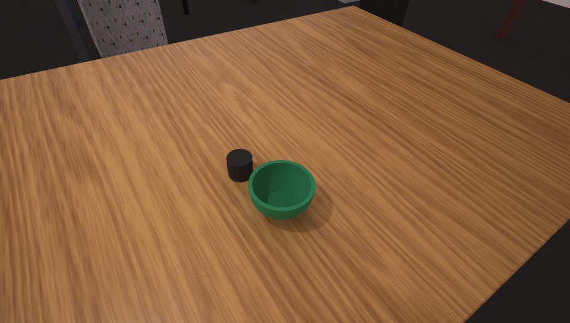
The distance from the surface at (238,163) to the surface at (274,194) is 6.3 cm.
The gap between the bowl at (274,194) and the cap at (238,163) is 2.4 cm.
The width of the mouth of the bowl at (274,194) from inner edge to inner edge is 7.1 cm.
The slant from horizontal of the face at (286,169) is 82°.
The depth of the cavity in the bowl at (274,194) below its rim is 3.8 cm.
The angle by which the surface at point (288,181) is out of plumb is 31°.
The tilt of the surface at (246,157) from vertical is 90°.
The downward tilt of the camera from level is 44°.
